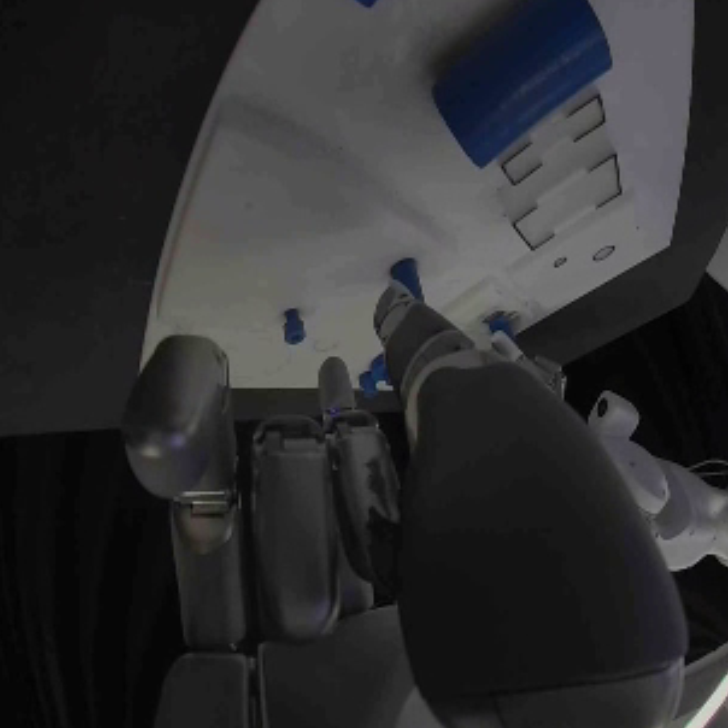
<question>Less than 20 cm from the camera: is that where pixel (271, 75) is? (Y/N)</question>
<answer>Y</answer>
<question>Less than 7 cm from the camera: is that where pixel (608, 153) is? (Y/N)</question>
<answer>N</answer>
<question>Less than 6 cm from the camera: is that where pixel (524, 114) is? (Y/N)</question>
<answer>N</answer>
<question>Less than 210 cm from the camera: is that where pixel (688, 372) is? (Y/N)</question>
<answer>Y</answer>
